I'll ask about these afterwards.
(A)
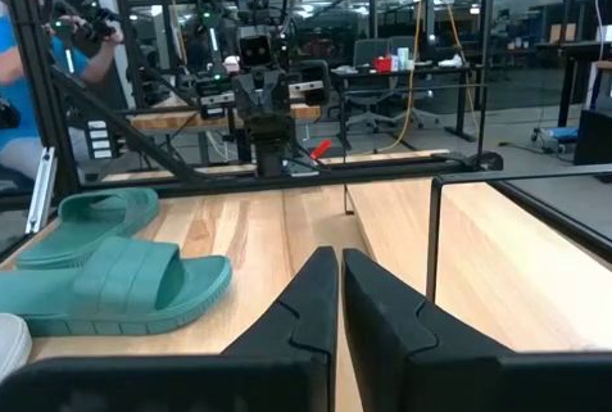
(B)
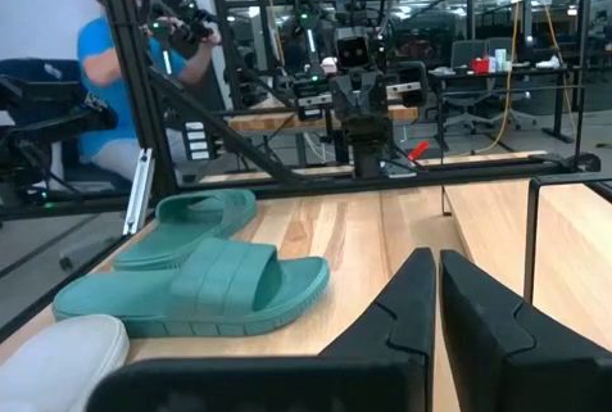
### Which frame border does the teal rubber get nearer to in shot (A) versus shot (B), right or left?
left

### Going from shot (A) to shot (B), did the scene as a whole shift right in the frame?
yes

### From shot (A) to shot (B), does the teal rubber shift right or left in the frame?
right

